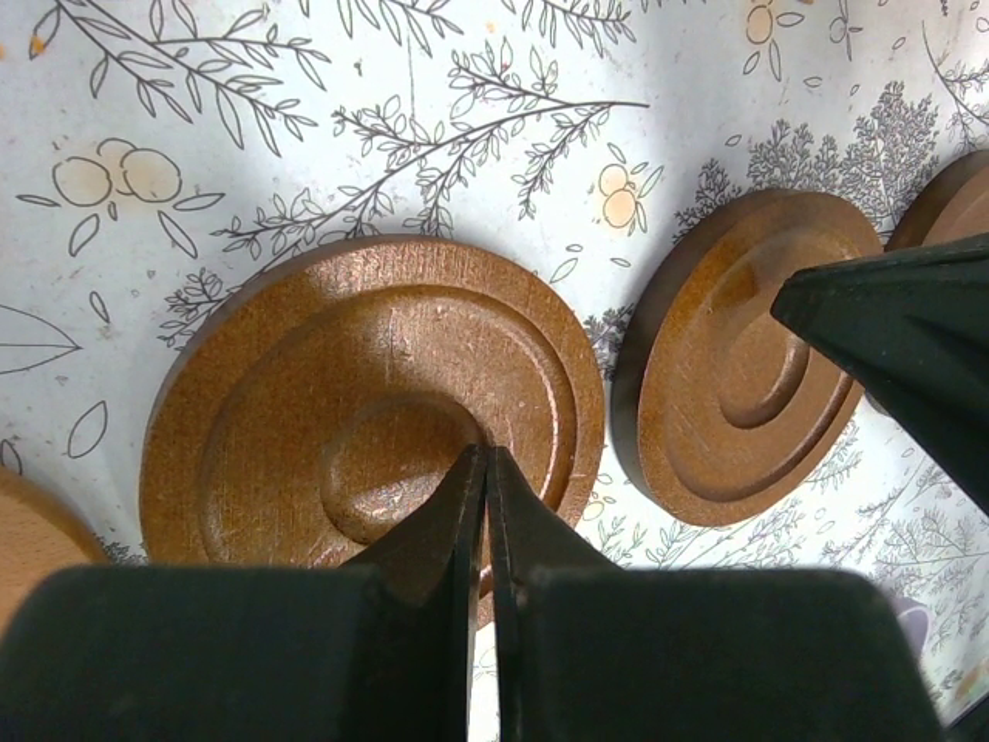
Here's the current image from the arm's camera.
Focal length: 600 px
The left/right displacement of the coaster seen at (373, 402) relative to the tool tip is 2.3 cm left.
